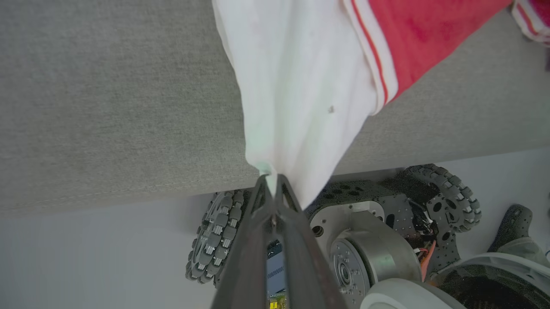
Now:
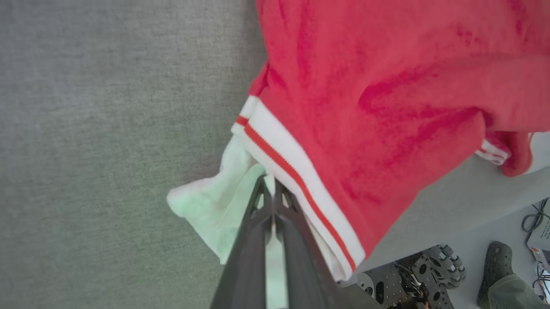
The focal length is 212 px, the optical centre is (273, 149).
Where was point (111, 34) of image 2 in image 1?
out of view
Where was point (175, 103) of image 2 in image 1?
out of view
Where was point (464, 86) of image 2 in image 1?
out of view
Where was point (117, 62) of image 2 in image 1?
out of view
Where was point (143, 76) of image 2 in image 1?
out of view
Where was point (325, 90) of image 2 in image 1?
out of view
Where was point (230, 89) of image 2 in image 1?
out of view
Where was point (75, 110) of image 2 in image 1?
out of view
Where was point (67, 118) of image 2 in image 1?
out of view
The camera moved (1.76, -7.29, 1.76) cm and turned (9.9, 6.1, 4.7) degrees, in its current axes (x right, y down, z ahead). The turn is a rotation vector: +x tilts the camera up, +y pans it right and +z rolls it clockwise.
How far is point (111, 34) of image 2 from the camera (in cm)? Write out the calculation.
Same point in image 1: out of view, so can't triangulate
Depth ≈ 10.0 cm
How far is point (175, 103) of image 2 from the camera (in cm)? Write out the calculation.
Same point in image 1: out of view, so can't triangulate
Depth ≈ 11.5 cm
